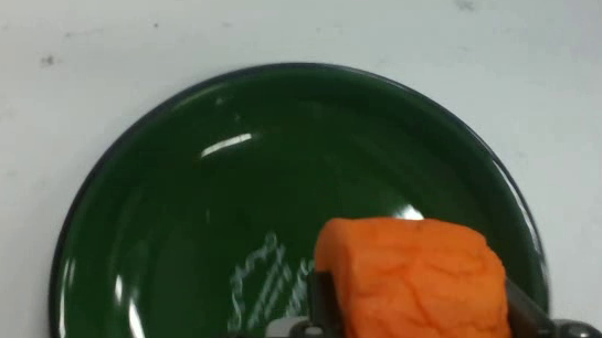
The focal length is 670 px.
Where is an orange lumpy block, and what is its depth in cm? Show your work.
Pixel: (420, 283)
Opposite edges: (342, 314), (506, 314)
Span in the image = 506 - 342 = 164 px
Real span: about 3.8 cm
Depth = focal length * real span / span in the image = 670 * 3.8 / 164 = 15.5 cm
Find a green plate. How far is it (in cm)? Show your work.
Pixel: (193, 222)
Opposite edges: (50, 297), (494, 156)
Span in the image = sqrt((494 - 50)^2 + (297 - 156)^2) = 466 px
Real span: about 21.3 cm
Depth = focal length * real span / span in the image = 670 * 21.3 / 466 = 30.6 cm
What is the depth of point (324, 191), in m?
0.344
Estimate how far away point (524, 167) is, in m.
0.357
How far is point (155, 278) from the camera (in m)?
0.323
